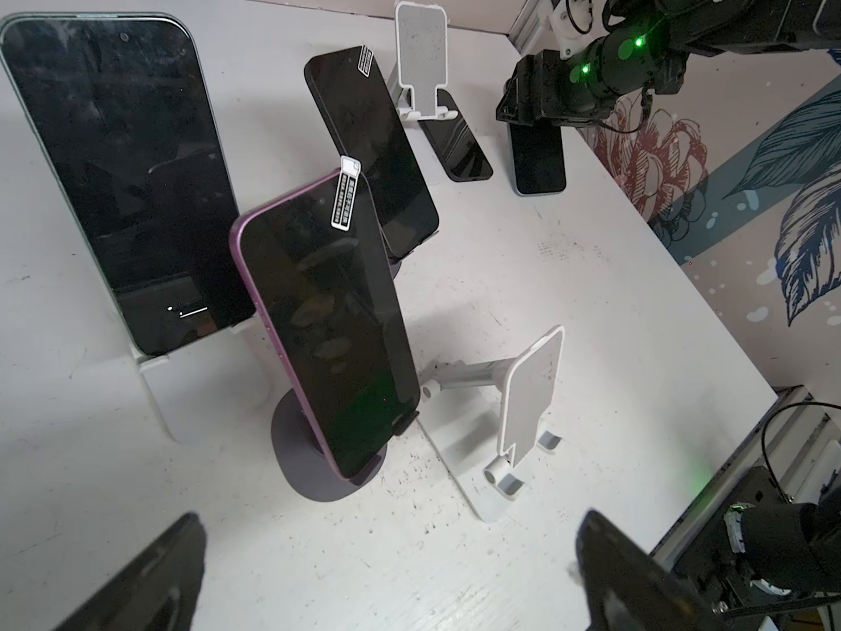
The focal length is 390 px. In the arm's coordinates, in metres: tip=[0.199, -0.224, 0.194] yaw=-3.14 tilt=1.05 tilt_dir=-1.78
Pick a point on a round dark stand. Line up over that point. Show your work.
Round dark stand: at (300, 467)
Going straight down, the gripper lands at: (279, 550)
Error right in the image ≈ 0.007 m
Error up in the image ≈ 0.047 m
Image right, in the arm's axes = (cos(yaw), sin(yaw)) = (cos(-3.14), sin(-3.14)) = (-1.000, -0.002)
Image up, in the arm's axes = (-sin(yaw), cos(yaw)) = (0.002, -1.000)
Move = error right · image right + error up · image up = 0.007 · (-1.000, -0.002) + 0.047 · (0.002, -1.000) = (-0.007, -0.047) m
Goal = tip + move = (0.199, -0.224) + (-0.007, -0.047) = (0.192, -0.271) m
Distance to move = √((-0.007)² + (-0.047)²) = 0.048 m
Lined up already (within 0.02 m)? 0.048 ≥ 0.02, so no
